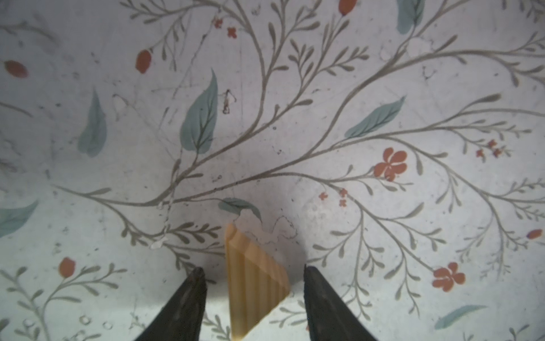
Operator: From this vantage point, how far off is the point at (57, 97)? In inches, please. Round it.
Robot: 3
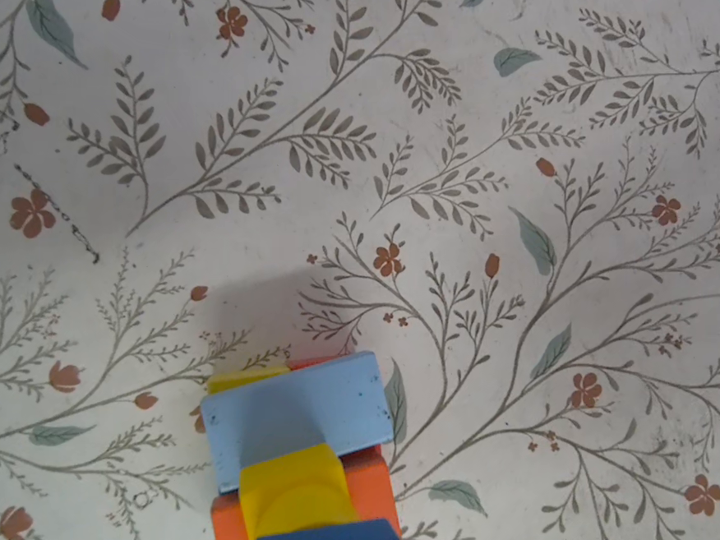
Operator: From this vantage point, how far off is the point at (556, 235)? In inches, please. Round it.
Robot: 10
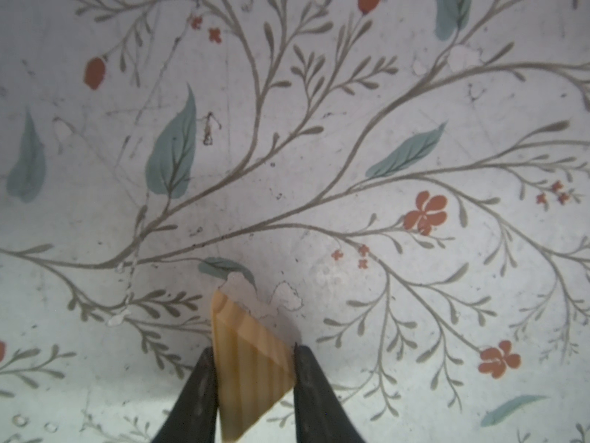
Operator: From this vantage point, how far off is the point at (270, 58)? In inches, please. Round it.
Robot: 3
